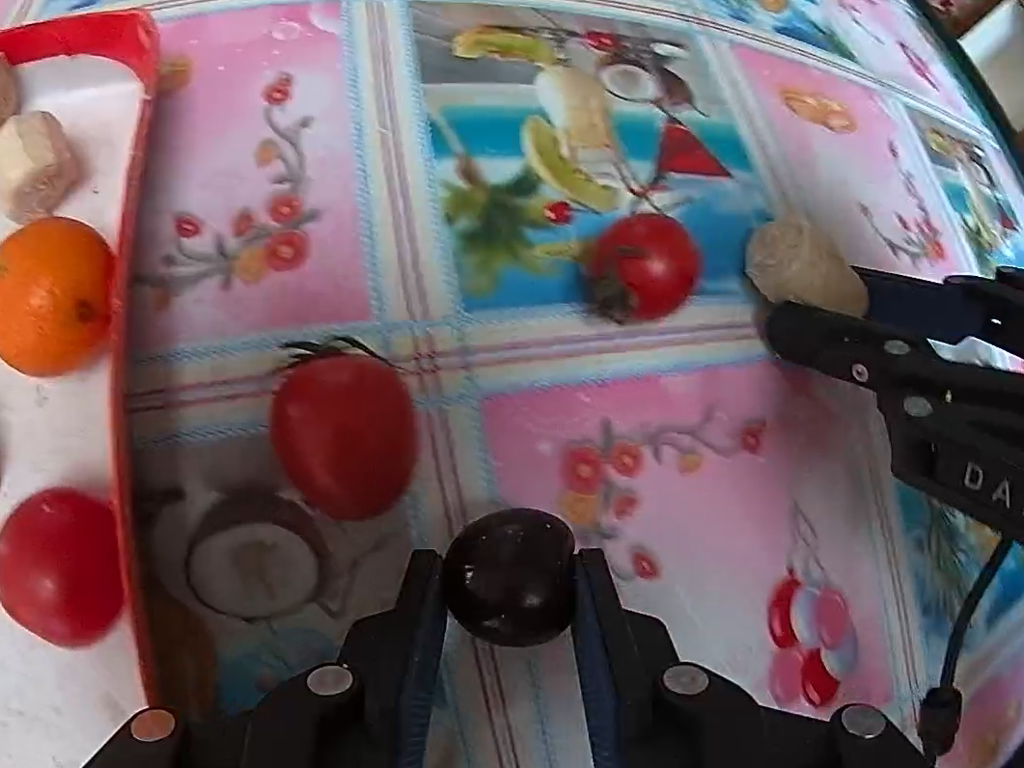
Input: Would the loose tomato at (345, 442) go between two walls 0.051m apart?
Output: Yes.
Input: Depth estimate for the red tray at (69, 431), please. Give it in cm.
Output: 11.3cm.
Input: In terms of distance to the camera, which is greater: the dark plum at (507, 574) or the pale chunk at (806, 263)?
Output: The pale chunk.
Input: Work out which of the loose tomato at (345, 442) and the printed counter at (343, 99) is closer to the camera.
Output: The loose tomato.
